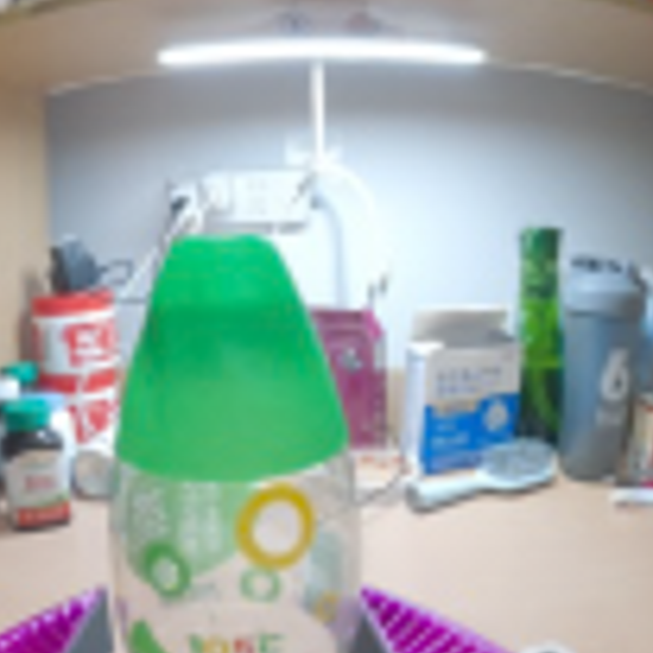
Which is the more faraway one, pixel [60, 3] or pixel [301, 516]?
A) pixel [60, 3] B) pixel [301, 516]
A)

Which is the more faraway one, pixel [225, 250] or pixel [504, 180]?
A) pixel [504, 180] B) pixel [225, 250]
A)

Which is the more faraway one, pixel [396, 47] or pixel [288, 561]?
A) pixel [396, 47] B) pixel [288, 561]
A)

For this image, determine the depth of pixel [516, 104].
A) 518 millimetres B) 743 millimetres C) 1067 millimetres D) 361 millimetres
B)

